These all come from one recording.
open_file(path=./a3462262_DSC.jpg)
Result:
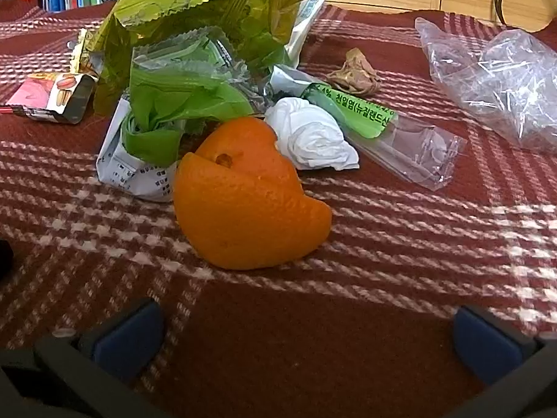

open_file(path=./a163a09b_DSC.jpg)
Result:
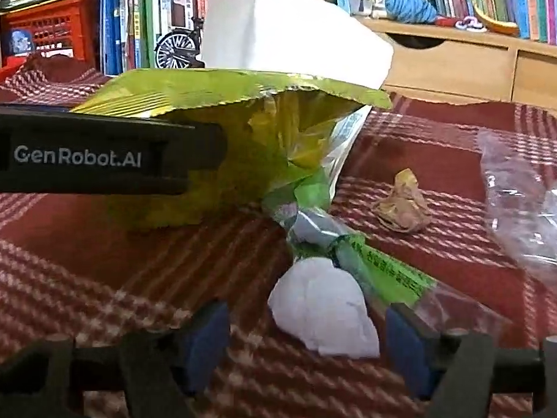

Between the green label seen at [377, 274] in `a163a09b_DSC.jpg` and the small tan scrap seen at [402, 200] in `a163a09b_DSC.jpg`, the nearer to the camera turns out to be the green label.
